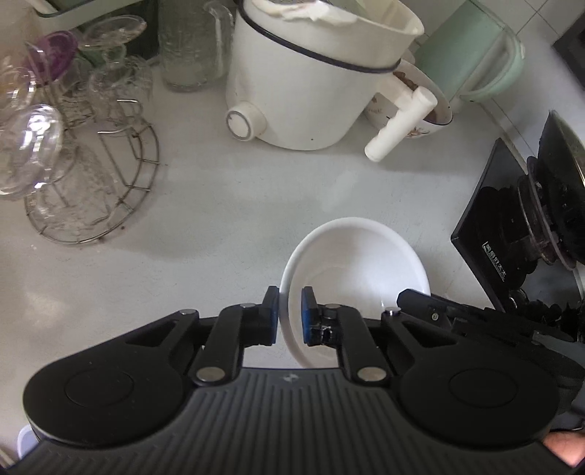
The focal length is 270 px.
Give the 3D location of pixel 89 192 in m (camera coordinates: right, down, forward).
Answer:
(-0.144, -0.026, 0.155)

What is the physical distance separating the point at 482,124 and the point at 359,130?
1.447 feet

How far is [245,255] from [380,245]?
0.123m

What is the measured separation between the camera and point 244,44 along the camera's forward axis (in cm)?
20.4

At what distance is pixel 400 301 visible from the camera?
0.187 meters

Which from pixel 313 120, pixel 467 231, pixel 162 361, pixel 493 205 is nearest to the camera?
pixel 162 361

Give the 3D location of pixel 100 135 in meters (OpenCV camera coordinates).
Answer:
(-0.215, -0.106, 0.241)

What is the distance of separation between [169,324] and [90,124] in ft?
0.953

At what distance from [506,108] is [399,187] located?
22.62 inches

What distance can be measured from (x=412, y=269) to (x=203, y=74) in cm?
31.0

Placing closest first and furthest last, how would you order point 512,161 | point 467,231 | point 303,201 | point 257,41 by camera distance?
1. point 257,41
2. point 303,201
3. point 467,231
4. point 512,161

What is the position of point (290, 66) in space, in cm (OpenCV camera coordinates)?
(-0.1, -13.3, 19.8)

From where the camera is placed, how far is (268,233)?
0.871ft

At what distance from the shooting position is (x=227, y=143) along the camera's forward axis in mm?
288

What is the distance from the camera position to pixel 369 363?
0.065 meters

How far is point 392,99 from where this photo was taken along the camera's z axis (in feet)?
0.794

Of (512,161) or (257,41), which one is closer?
(257,41)

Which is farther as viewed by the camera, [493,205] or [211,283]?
[493,205]

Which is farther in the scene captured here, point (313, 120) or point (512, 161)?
point (512, 161)

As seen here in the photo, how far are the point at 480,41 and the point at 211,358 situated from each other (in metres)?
0.569

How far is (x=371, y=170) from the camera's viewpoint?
13.24 inches

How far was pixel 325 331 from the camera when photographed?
0.346 feet

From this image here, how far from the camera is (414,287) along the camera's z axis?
18.7 centimetres
